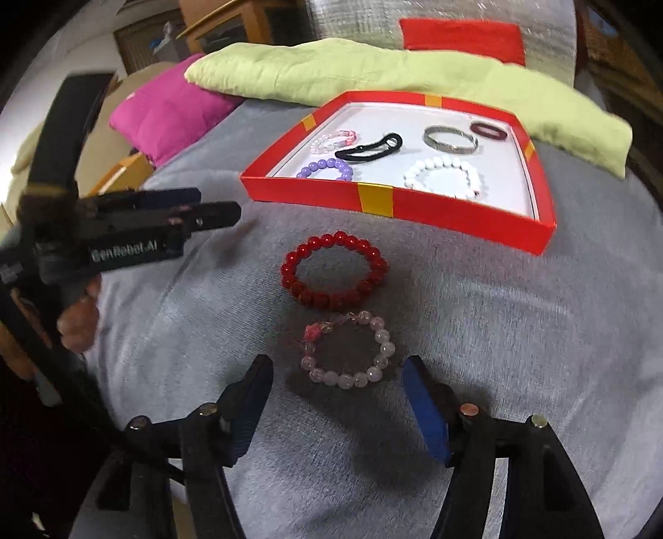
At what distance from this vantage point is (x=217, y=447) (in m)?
0.061

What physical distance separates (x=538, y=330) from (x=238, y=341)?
0.180 meters

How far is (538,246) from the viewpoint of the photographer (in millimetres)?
132

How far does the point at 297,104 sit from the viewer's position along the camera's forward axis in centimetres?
38.6

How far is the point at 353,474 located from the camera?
0.322 ft

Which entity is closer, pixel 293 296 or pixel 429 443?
pixel 429 443

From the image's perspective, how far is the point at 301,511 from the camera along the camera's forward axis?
0.298 ft

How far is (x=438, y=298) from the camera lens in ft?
0.449

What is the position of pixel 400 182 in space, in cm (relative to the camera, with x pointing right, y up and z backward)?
(5.5, 9.3, -19.7)

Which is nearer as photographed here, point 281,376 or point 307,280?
point 281,376

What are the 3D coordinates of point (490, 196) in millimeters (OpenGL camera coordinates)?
(127, 79, -171)

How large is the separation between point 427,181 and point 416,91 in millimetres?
236

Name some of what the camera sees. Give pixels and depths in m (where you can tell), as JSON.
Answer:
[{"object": "pale pink bead bracelet", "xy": [348, 353]}, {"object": "red tray", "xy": [456, 216], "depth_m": 0.150}]

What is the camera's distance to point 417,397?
90 millimetres

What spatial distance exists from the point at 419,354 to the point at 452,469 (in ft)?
0.205

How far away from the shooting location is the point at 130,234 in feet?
0.279

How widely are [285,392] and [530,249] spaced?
0.183 metres
